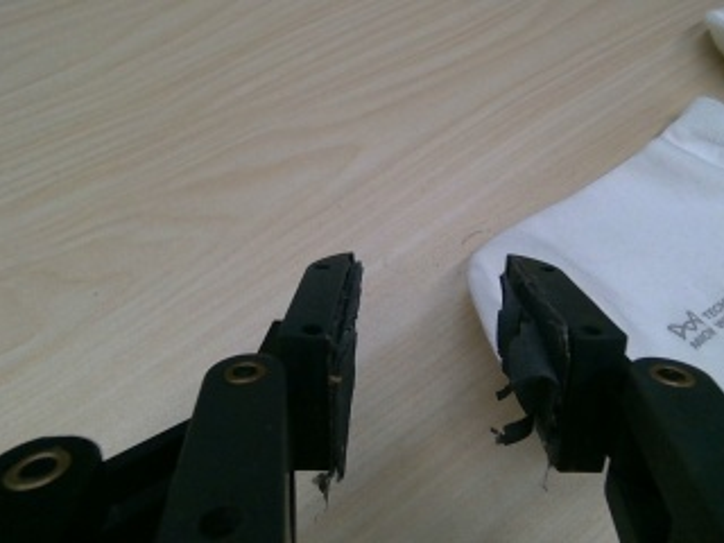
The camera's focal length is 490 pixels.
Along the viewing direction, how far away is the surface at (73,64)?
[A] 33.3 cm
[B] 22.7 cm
B
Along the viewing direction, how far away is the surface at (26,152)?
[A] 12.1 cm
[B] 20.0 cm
B
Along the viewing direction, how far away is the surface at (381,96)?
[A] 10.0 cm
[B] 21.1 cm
B
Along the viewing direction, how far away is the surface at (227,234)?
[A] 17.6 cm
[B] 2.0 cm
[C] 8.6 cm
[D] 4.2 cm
A
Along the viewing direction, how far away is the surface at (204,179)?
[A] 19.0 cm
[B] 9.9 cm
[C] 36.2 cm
A
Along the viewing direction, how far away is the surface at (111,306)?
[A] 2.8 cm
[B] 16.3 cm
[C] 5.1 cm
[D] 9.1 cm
B
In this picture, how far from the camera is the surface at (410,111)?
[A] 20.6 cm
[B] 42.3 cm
A
